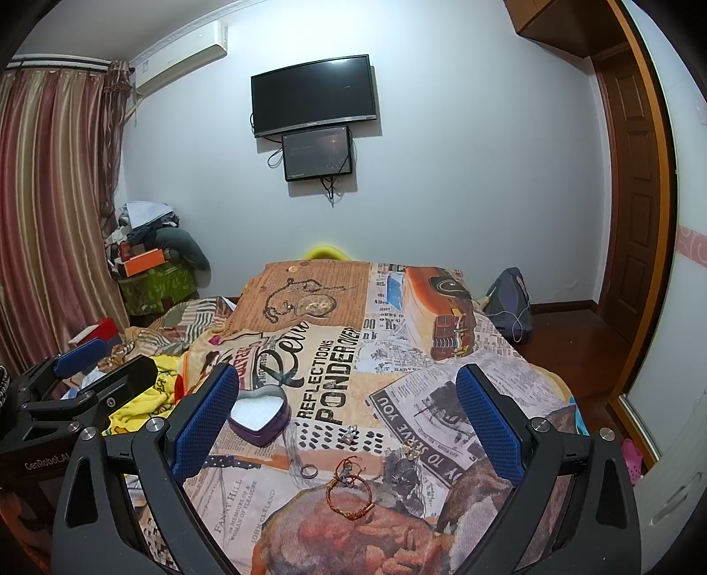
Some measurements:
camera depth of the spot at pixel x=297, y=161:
1.415 metres
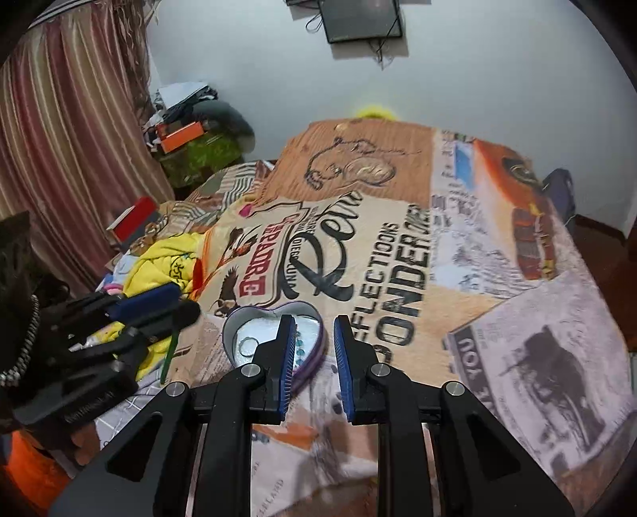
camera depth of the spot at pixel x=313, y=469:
0.155 metres
